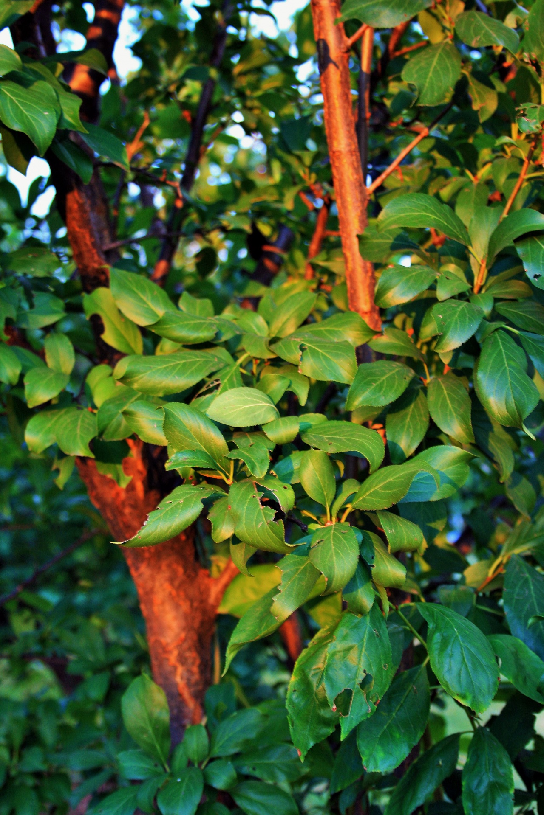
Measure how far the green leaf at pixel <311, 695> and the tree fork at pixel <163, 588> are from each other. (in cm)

~28.3 cm

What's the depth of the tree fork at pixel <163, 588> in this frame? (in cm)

~76.7 cm

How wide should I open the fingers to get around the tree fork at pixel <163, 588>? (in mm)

~94 mm

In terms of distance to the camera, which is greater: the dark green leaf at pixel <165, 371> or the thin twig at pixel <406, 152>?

The thin twig

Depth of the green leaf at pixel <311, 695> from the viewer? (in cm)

~51.3 cm

